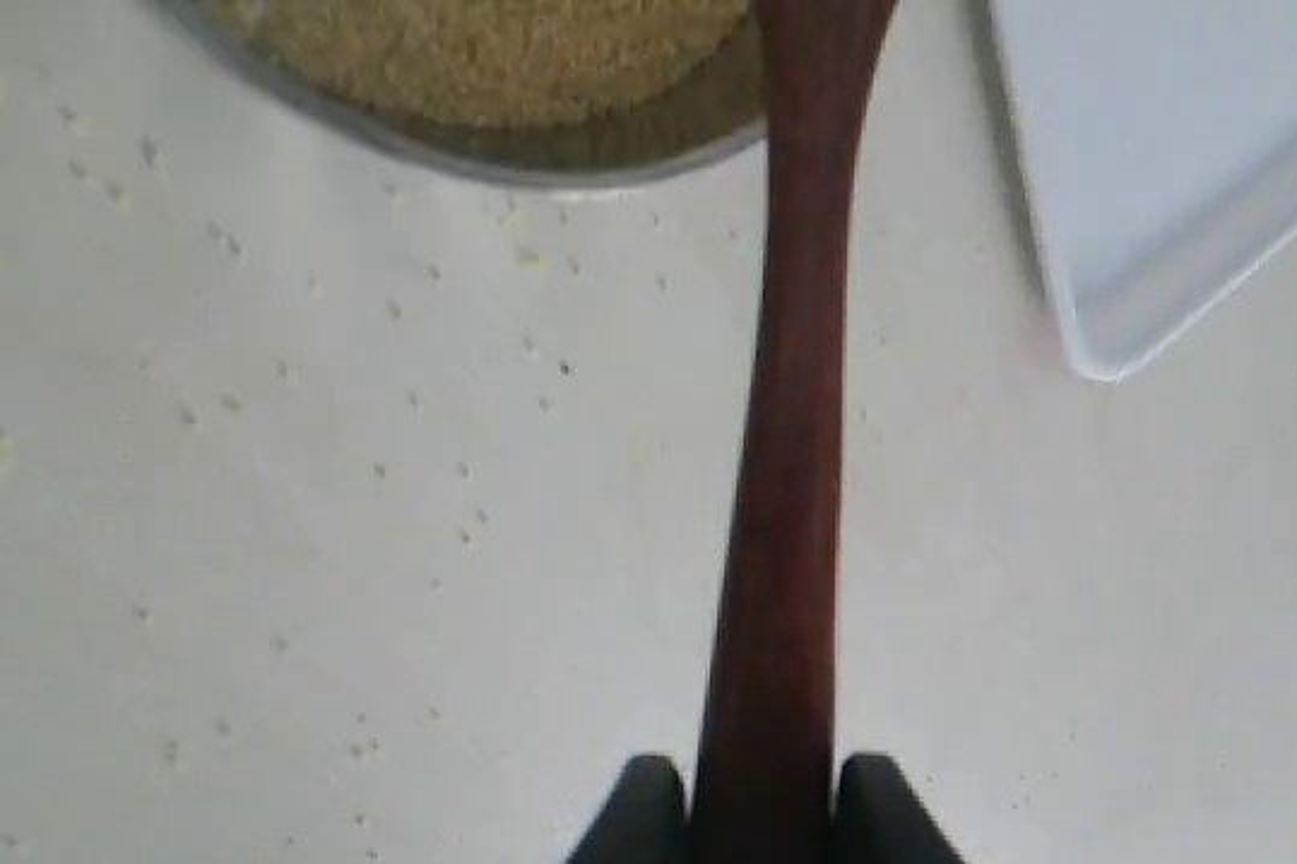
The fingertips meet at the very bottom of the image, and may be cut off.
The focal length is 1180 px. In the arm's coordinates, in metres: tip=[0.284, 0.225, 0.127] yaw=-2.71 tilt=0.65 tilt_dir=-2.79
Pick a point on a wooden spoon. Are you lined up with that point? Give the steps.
Wooden spoon: pixel (766, 732)
Spot straight below the gripper: (299, 452)
Error right in the picture ≈ -0.004 m
Error up in the picture ≈ 0.017 m (measured in the arm's xy plane; from this camera angle, the point appears below the landing spot)
Picture right, in the arm's axes = (cos(yaw), sin(yaw)) = (cos(-2.71), sin(-2.71)) = (-0.908, -0.418)
Picture up, in the arm's axes = (-sin(yaw), cos(yaw)) = (0.418, -0.908)
Move = error right · picture right + error up · picture up = -0.004 · (-0.908, -0.418) + 0.017 · (0.418, -0.908) = (0.011, -0.014) m
Target = tip + move = (0.284, 0.225) + (0.011, -0.014) = (0.295, 0.211) m
Length of the move = √(0.011² + (-0.014)²) = 0.018 m
Lined up (within 0.02 m)? 0.018 < 0.02, so yes
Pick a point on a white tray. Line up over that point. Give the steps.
White tray: pixel (1189, 131)
Spot straight below the gripper: (299, 452)
Error right in the picture ≈ 0.262 m
Error up in the picture ≈ 0.048 m
Picture right, in the arm's axes = (cos(yaw), sin(yaw)) = (cos(-2.71), sin(-2.71)) = (-0.908, -0.418)
Picture up, in the arm's axes = (-sin(yaw), cos(yaw)) = (0.418, -0.908)
Move = error right · picture right + error up · picture up = 0.262 · (-0.908, -0.418) + 0.048 · (0.418, -0.908) = (-0.218, -0.153) m
Target = tip + move = (0.284, 0.225) + (-0.218, -0.153) = (0.066, 0.072) m
Length of the move = √((-0.218)² + (-0.153)²) = 0.266 m
Lined up already (within 0.02 m)? 0.266 ≥ 0.02, so no
